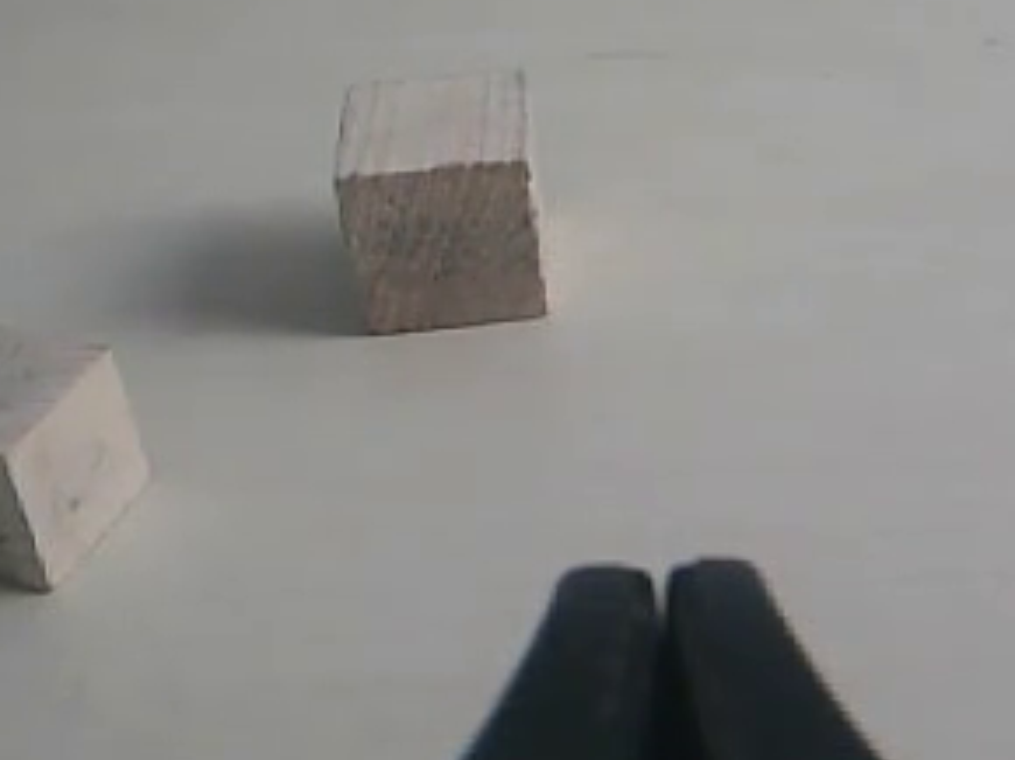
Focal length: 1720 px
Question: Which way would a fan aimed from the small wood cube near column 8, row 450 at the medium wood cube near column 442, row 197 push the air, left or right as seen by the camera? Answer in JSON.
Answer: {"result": "right"}

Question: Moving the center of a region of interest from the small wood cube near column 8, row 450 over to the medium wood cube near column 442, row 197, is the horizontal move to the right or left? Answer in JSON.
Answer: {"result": "right"}

